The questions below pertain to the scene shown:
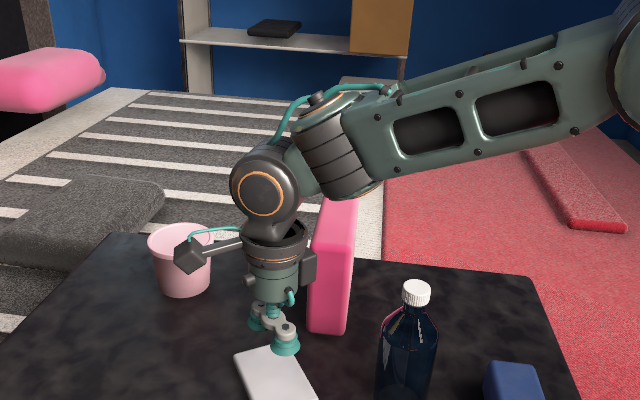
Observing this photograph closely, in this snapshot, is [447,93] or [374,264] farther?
[374,264]

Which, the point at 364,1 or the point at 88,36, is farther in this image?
the point at 88,36

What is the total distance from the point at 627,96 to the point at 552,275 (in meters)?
1.16

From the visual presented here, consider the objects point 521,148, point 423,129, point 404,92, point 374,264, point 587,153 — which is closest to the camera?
point 521,148

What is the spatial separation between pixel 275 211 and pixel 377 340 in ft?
1.27

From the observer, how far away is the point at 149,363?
0.71 meters

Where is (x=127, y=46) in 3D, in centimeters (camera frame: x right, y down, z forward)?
(-156.7, -125.0, 419.9)

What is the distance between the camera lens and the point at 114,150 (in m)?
1.91

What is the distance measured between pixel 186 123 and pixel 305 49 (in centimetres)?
128.7

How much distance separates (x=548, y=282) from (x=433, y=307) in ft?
2.04

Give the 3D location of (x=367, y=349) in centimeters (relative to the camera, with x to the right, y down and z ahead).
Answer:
(6.9, 21.9, 75.4)

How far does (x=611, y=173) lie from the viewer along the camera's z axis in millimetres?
2014

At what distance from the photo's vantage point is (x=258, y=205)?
465 mm

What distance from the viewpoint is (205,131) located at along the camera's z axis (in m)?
2.14

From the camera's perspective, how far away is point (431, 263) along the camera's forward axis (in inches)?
54.27

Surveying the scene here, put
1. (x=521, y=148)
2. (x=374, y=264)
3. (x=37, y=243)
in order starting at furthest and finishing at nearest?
(x=37, y=243)
(x=374, y=264)
(x=521, y=148)

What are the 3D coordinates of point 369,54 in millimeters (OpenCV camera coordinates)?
(305, -896, 3177)

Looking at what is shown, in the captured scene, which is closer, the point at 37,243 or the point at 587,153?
the point at 37,243

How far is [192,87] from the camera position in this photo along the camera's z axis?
3561 millimetres

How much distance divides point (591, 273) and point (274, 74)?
321.6cm

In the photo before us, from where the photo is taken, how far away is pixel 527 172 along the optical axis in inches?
78.02

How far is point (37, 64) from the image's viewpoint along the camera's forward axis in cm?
185.7

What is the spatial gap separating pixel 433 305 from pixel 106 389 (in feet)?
1.66
